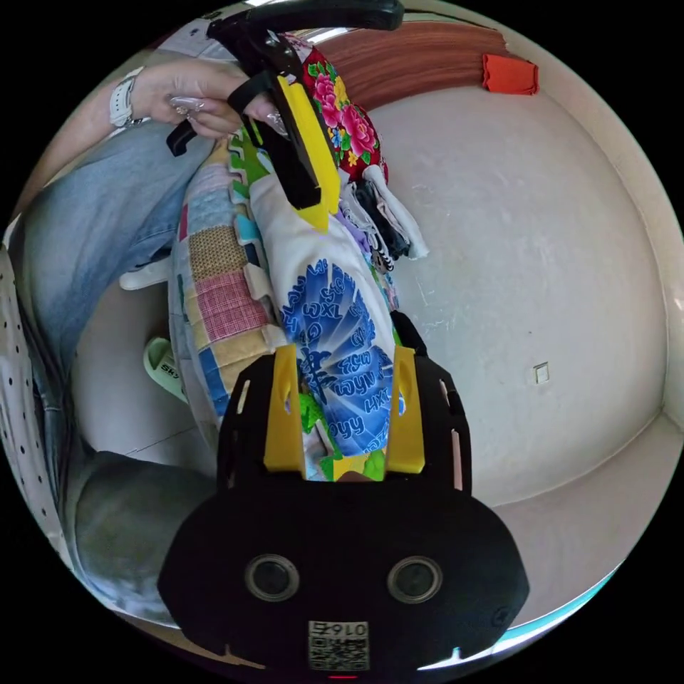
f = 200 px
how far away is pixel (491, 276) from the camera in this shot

Roughly 0.90 m from the viewpoint.

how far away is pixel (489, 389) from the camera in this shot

Roughly 1.01 m from the viewpoint.

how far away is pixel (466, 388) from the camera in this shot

Roughly 1.08 m from the viewpoint.

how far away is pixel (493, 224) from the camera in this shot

Roughly 0.82 m from the viewpoint.

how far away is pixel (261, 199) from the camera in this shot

Roughly 0.21 m from the viewpoint.

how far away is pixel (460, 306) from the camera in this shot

Roughly 1.00 m from the viewpoint.

